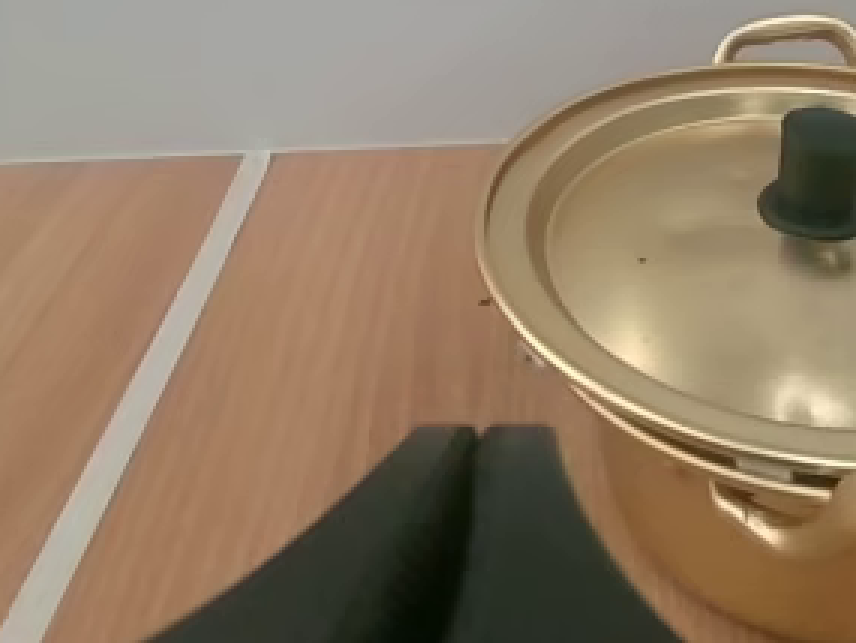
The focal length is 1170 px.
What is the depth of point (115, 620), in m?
0.286
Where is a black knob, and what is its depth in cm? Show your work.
Position in the image: (818, 172)
Edges: (810, 244), (822, 107)
Size in pixels = √((822 - 810)² + (244 - 107)²) = 138 px
Actual size ≈ 3.4 cm
Distance from the camera = focal length × actual size / size in pixels = 1170 × 3.4 / 138 = 28.8 cm
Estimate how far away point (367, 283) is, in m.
0.413
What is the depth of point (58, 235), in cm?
45.3
